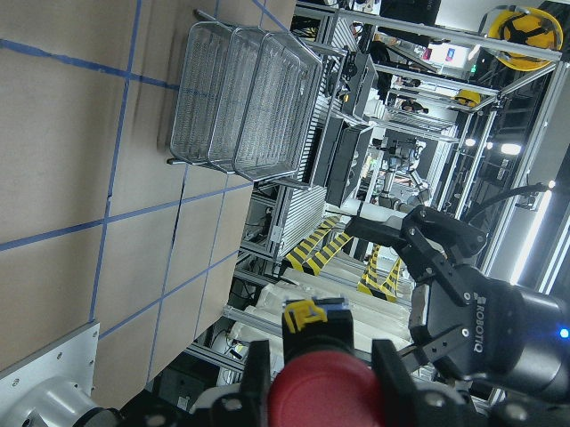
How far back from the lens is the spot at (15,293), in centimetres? 55.5
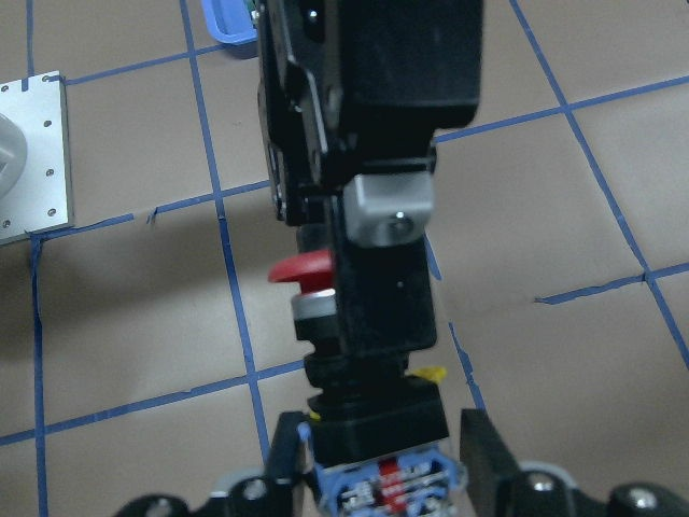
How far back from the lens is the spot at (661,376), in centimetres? 54.9
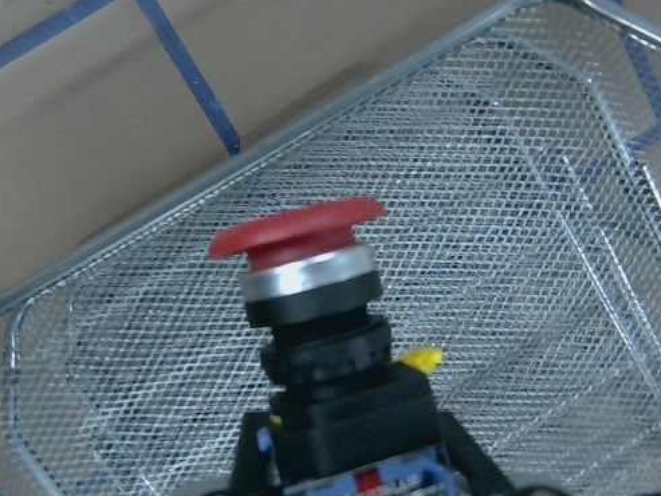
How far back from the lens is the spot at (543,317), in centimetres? 38.1
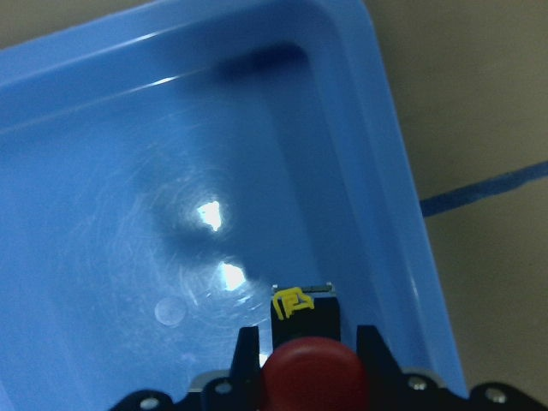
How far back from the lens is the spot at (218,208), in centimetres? 20.6
